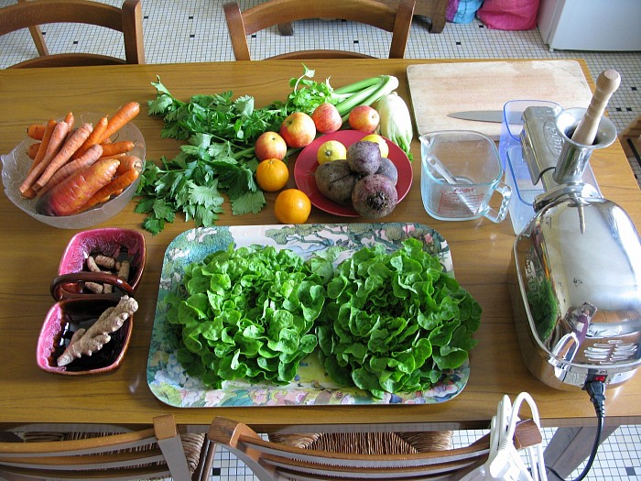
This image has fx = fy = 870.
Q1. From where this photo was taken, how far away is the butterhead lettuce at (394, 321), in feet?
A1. 4 feet

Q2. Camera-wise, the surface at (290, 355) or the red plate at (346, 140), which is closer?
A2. The surface at (290, 355)

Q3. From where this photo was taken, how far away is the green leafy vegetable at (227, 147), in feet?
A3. 5 feet

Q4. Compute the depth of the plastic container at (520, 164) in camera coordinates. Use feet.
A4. 5 feet

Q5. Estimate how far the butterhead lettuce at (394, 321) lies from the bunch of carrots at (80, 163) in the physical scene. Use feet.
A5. 2 feet

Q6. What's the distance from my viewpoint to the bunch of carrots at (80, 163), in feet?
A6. 5 feet

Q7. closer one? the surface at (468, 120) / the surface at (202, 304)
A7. The surface at (202, 304)

